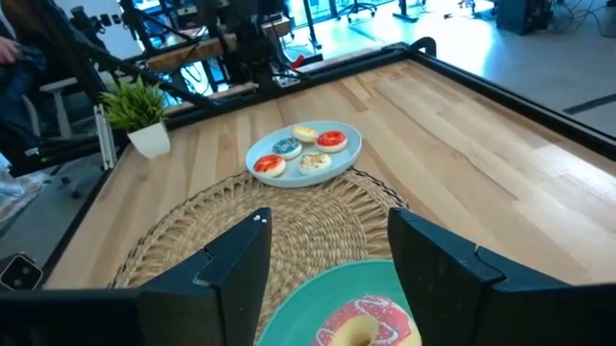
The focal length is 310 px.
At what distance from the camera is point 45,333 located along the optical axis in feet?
0.115

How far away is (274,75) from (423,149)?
0.432 metres

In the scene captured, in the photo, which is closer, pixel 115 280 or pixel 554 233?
pixel 554 233

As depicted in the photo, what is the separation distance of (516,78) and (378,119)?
7.315 feet

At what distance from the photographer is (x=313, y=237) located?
0.368m

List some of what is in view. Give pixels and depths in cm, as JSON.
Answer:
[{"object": "small donuts", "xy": [286, 147], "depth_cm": 51.5}]

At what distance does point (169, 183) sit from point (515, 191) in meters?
0.517

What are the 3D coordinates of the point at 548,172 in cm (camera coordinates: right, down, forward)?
(28.8, 0.2, 36.8)

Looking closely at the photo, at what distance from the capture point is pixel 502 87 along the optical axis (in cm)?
51.7

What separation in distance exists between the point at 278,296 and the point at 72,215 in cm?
43.7

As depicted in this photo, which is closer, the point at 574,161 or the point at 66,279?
the point at 574,161

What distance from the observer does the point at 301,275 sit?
0.329 meters

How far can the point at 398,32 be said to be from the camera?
3700 mm

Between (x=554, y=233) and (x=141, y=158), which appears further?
(x=141, y=158)

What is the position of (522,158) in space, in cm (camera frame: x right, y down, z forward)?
(27.8, -1.6, 39.8)

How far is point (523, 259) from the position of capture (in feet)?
0.948

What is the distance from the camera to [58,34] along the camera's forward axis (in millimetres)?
596

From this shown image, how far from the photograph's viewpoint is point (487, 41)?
114.03 inches
